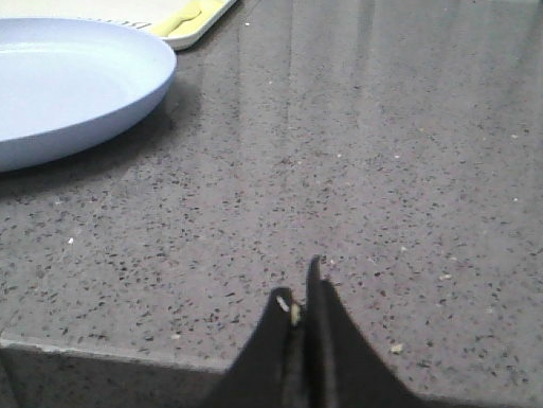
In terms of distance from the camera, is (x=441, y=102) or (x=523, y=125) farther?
(x=441, y=102)

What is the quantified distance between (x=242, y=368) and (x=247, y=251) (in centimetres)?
14.9

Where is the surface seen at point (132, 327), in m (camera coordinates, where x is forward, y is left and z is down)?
(0.195, 0.050, 0.045)

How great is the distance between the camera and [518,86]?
1.348 feet

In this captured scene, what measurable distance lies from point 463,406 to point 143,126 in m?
0.24

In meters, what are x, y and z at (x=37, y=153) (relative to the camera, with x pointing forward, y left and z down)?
(0.261, 0.114, -0.025)

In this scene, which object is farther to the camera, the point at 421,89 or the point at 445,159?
the point at 421,89

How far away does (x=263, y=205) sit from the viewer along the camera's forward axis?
10.30 inches

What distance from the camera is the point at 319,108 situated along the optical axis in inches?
14.31

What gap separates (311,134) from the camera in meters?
0.33

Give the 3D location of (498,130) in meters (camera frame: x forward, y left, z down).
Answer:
(0.340, -0.150, -0.048)

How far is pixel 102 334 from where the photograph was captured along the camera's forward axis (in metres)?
0.19

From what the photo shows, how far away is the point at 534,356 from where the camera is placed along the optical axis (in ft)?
0.61

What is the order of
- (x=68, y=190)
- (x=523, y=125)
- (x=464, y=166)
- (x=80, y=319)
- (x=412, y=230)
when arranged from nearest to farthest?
(x=80, y=319)
(x=412, y=230)
(x=68, y=190)
(x=464, y=166)
(x=523, y=125)

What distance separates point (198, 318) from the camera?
0.20 metres

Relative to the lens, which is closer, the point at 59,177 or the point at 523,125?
the point at 59,177

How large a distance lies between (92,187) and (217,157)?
0.227 feet

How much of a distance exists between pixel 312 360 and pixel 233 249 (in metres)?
0.14

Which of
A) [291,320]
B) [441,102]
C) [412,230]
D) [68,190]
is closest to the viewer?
[291,320]

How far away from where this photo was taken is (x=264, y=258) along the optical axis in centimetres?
22.8

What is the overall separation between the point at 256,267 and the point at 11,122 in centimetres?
20.3

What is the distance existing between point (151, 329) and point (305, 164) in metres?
0.14

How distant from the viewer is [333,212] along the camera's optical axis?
0.26m
